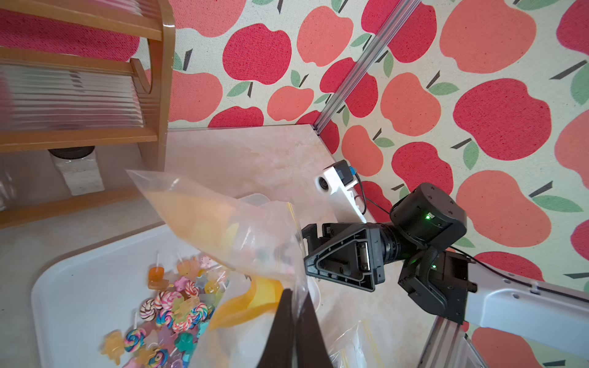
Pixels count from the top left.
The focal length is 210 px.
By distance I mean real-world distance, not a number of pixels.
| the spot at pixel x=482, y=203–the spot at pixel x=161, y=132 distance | 72 centimeters |
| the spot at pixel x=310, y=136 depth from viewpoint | 76 centimeters |
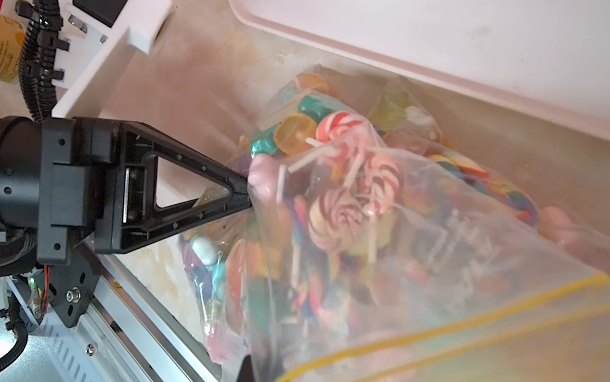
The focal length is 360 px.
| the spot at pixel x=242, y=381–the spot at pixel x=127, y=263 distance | 27 centimeters |
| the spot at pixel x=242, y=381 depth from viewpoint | 8 centimeters |
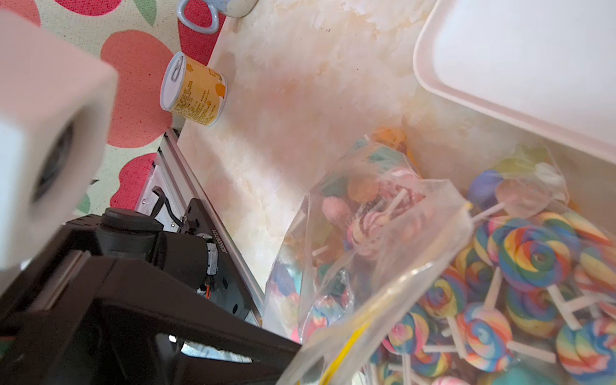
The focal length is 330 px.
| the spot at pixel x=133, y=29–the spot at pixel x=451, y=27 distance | 48 centimeters |
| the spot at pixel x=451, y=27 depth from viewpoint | 24 centimeters |
